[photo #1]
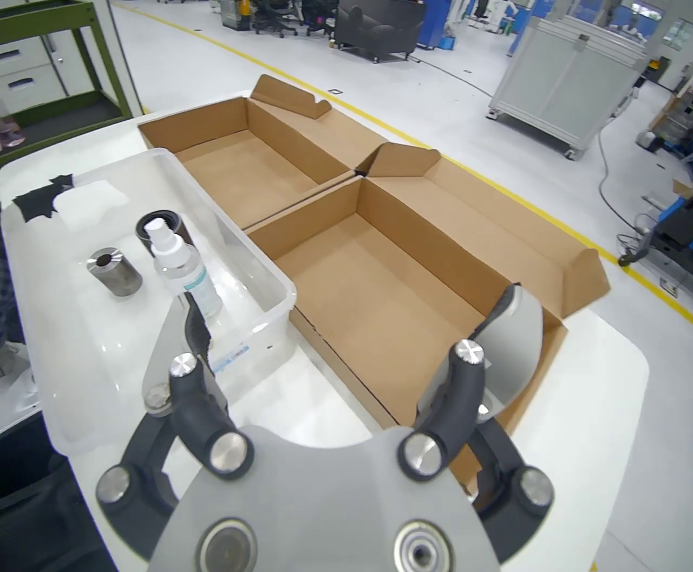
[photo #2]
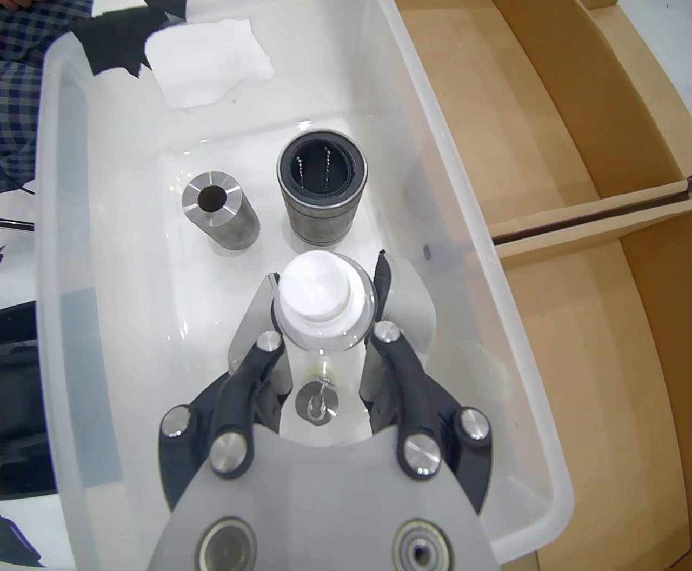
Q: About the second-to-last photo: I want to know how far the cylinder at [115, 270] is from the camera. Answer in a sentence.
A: The camera is separated from the cylinder at [115, 270] by 0.29 m.
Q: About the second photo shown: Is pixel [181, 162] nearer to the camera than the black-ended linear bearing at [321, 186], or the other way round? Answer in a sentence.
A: When the black-ended linear bearing at [321, 186] and pixel [181, 162] are compared by distance to the camera, the closer is the black-ended linear bearing at [321, 186].
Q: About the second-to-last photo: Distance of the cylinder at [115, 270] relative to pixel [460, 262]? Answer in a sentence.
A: Pixel [460, 262] and the cylinder at [115, 270] sit about 0.42 m from each other.
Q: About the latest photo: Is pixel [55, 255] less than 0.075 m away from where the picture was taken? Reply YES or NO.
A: NO.
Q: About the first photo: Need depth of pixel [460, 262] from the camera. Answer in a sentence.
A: From where the picture was taken, pixel [460, 262] is about 0.34 m away.
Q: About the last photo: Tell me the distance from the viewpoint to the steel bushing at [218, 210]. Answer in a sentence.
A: The camera sees the steel bushing at [218, 210] at a depth of 0.17 m.
